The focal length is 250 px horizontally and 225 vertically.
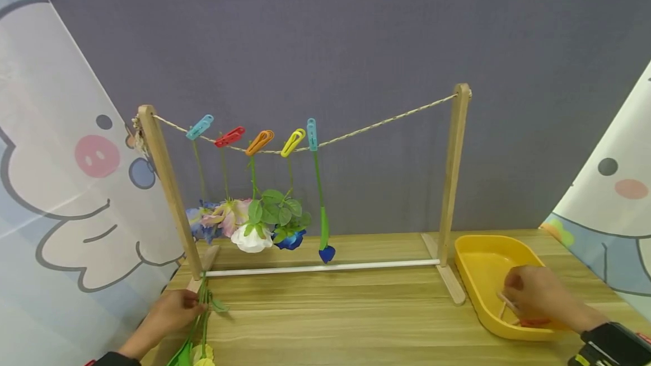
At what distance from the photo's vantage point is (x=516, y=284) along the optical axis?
47.7 centimetres

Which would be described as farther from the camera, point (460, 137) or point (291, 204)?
point (291, 204)

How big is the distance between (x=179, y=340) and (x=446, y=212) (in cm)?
59.0

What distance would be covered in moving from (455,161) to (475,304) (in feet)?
1.110

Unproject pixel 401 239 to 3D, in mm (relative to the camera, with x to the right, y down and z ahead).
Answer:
(210, 174, 693)

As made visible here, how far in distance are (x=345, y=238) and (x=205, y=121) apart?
0.482 meters

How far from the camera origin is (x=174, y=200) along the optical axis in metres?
0.476

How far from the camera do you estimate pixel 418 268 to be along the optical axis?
597 mm

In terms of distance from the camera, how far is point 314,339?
1.574 feet

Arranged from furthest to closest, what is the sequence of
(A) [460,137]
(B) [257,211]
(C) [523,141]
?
(C) [523,141]
(B) [257,211]
(A) [460,137]

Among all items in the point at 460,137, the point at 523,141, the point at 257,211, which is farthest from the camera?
the point at 523,141

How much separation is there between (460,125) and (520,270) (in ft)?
1.086

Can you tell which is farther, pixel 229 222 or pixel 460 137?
pixel 229 222

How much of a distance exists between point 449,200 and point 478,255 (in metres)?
0.206

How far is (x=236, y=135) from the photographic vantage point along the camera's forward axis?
0.400m

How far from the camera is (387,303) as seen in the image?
0.533m

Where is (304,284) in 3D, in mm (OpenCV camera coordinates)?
(-49, 263, 587)

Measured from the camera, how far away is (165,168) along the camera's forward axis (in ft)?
1.451

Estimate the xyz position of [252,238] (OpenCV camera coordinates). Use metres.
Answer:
(-0.138, 0.116, 0.479)

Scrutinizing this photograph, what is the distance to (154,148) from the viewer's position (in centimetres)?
41.4

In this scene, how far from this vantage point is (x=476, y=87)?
47.7cm

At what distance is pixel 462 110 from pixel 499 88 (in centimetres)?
18.4

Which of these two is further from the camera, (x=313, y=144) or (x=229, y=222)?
(x=229, y=222)
